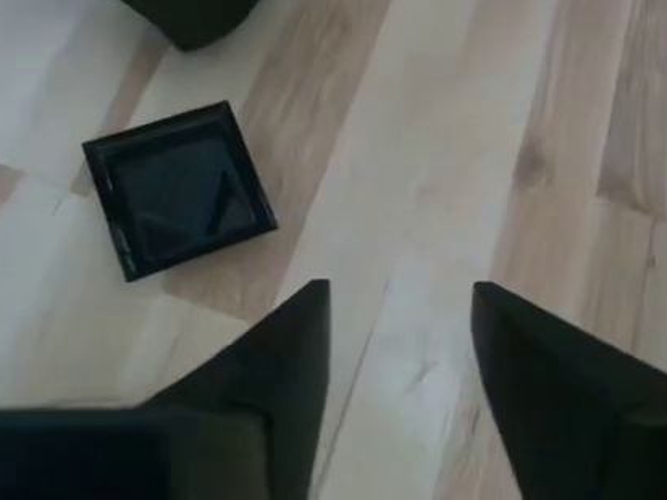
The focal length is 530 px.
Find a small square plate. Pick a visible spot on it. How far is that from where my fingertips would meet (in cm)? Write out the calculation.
Where the fingertips would meet: pixel (403, 302), depth ≈ 10.9 cm
Small square plate: pixel (184, 204), depth ≈ 22.3 cm
Forward = object depth - fingertip depth = 22.3 - 10.9 = 11.4 cm
Right of the fingertips ≈ -8.2 cm
Down from the fingertips ≈ -2.2 cm
Straight-line distance = √(forward² + right² + down²) = √(11.4² + (-8.2)² + (-2.2)²) = 14.2 cm
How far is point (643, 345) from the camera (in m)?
0.24
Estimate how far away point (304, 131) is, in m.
0.25
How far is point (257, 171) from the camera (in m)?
0.24
